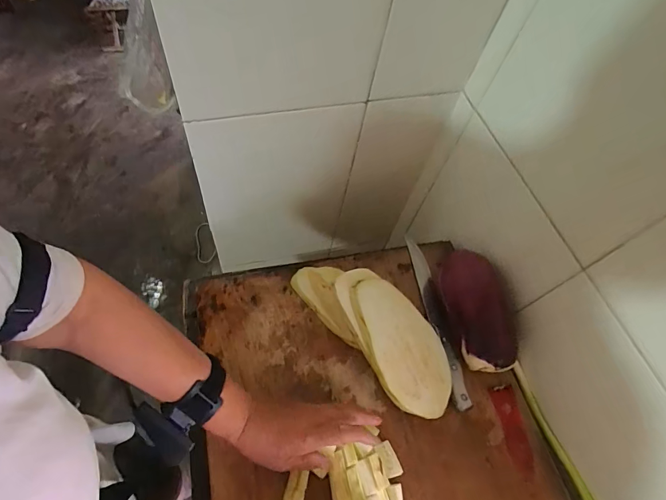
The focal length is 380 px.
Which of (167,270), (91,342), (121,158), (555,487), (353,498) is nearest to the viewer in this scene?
(91,342)

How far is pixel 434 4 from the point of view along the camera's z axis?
0.430 meters

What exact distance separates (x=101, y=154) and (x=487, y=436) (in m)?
2.033

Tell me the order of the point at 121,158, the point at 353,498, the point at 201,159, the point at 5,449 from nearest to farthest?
the point at 5,449, the point at 353,498, the point at 201,159, the point at 121,158

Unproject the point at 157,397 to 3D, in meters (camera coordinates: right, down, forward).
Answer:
(-0.178, 0.148, 0.361)

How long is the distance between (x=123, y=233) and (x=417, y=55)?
133.5 cm

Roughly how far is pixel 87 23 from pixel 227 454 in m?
2.573

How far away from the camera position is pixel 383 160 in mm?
691

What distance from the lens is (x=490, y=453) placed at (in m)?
0.464

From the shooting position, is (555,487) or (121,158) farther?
(121,158)

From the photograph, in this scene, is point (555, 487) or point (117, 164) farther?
point (117, 164)

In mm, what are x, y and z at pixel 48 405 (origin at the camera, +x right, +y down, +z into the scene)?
(-194, 106, 235)

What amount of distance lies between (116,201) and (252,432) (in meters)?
1.584

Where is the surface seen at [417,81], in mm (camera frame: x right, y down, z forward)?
(110, -224, 516)

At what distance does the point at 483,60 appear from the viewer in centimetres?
49.2

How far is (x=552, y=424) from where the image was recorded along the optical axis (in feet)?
1.636

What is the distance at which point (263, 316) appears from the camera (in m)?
0.515

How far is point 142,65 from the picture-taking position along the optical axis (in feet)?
1.846

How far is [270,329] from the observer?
51.0cm

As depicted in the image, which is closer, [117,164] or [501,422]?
[501,422]

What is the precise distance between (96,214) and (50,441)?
1.466m

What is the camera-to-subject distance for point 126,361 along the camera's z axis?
0.338m

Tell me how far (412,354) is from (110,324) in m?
0.334
